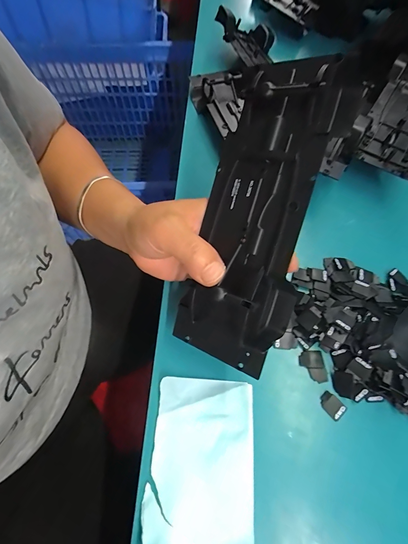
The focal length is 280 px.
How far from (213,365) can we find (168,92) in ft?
3.676

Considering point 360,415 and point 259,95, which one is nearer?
point 259,95

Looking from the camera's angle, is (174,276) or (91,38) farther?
(91,38)

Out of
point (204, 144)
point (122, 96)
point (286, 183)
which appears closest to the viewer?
point (286, 183)

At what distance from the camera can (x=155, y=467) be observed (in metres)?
0.189

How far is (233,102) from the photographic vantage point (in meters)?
0.321

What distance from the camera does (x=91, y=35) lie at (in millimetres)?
887

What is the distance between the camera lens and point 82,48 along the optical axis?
910 millimetres

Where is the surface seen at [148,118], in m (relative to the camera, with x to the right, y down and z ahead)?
(-0.228, -0.632, 1.134)

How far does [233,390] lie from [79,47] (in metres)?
1.163

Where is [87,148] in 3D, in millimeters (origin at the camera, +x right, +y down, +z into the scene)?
(-126, -133, 298)

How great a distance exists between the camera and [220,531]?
0.173 m

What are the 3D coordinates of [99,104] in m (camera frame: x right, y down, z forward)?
(-0.405, -0.646, 1.067)

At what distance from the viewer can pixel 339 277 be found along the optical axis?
0.249 meters

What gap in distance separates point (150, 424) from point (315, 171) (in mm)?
202

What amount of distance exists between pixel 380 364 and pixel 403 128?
0.819ft

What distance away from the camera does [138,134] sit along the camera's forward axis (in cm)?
118.5

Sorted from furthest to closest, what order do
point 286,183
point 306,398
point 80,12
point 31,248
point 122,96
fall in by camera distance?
point 122,96, point 80,12, point 306,398, point 31,248, point 286,183

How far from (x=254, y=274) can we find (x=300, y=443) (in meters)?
0.131

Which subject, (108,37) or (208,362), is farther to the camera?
(108,37)

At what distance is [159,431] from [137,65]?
1135 mm

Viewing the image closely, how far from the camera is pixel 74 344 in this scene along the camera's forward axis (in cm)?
31.4

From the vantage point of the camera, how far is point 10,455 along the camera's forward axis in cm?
26.0
